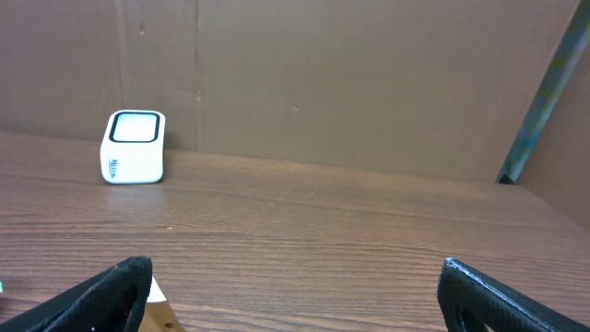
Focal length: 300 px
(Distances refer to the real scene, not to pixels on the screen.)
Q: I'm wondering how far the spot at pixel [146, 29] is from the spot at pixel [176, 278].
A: Approximately 463 mm.
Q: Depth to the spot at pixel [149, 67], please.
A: Approximately 580 mm.
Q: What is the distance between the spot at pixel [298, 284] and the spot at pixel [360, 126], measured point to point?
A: Approximately 392 mm.
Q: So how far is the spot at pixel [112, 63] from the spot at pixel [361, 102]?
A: Approximately 497 mm.
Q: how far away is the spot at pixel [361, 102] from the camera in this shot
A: Approximately 615 mm.
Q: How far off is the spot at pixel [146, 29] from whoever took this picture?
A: Approximately 553 mm.
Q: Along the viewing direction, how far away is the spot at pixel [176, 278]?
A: Approximately 326 mm.
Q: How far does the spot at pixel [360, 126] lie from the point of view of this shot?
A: Approximately 634 mm.
